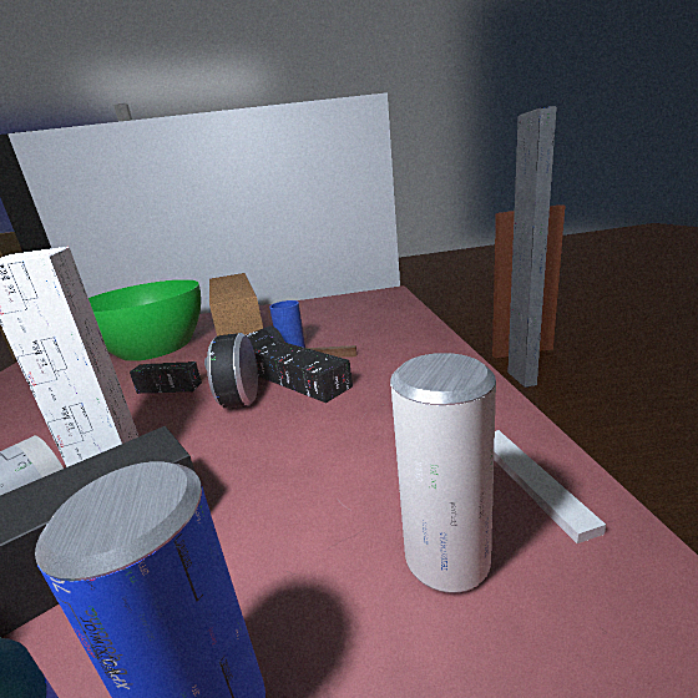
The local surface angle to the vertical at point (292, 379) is 0 deg.
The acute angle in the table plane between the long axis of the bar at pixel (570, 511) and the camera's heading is 12 deg.
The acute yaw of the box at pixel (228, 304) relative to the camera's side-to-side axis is 72 deg.
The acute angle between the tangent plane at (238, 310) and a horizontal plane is 90 deg.
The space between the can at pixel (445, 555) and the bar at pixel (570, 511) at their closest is 0.055m.
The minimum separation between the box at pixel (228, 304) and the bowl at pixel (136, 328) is 0.016m.
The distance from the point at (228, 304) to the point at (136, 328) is 0.149m.
